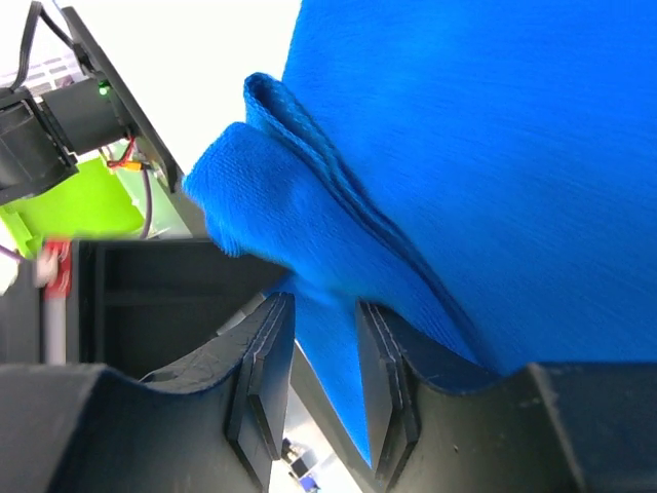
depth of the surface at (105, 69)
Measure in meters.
about 0.372 meters
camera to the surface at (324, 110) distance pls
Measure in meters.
about 0.133 meters
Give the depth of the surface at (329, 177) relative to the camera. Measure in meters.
about 0.137 meters
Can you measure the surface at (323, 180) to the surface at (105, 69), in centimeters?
about 34.2 centimeters
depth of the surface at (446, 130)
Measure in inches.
about 4.0 inches
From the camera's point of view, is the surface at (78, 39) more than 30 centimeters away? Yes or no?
yes
